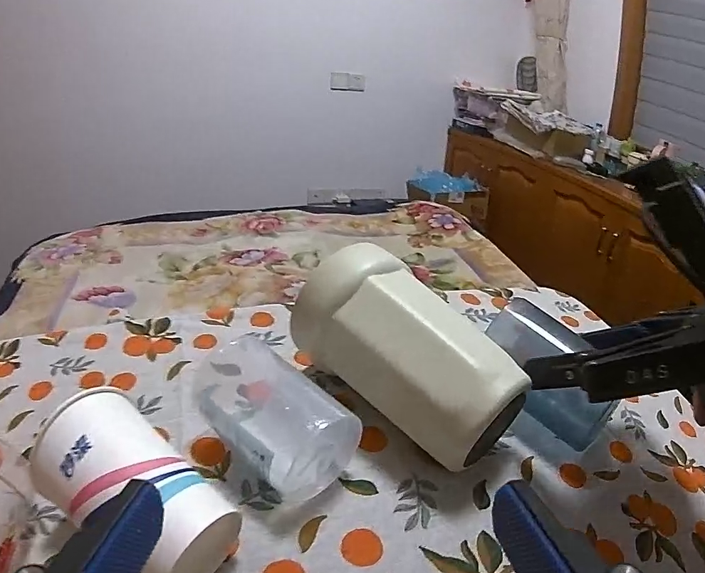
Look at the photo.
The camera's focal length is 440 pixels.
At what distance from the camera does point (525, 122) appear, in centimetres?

~166.9 centimetres

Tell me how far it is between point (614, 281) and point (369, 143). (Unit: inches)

~53.6 inches

